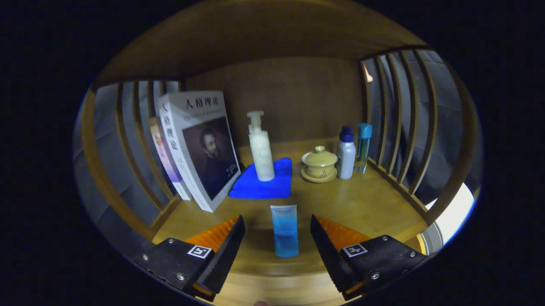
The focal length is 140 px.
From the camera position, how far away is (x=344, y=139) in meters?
0.275

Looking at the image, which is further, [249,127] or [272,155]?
[272,155]

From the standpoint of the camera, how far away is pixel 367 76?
0.853 ft

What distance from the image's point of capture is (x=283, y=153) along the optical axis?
1.375ft

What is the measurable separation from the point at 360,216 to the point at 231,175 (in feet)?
1.006

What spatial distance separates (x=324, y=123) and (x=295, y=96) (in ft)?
0.391

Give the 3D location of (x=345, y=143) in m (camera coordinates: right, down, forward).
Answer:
(0.157, -0.025, 0.274)

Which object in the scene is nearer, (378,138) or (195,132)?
(195,132)

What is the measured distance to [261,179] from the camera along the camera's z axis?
12.74 inches

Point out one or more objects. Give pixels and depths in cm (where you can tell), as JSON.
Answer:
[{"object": "blue cloth", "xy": [263, 185], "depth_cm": 30.0}, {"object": "wooden tabletop", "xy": [362, 205], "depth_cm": 21.4}, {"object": "clear blue bottle", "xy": [363, 146]}, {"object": "lidded cup", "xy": [319, 164], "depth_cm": 28.5}, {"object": "blue tube", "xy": [284, 231]}, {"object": "white pump bottle", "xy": [261, 146], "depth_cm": 29.7}]

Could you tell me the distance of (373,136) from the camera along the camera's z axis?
13.43 inches

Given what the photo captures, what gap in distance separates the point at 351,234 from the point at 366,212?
0.527 feet

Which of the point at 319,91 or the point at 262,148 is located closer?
the point at 262,148

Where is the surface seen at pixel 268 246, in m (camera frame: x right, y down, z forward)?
(-0.007, 0.164, 0.169)

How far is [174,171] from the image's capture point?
25.8cm

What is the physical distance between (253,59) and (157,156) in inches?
14.43

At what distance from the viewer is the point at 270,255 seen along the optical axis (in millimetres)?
152

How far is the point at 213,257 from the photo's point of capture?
61 millimetres
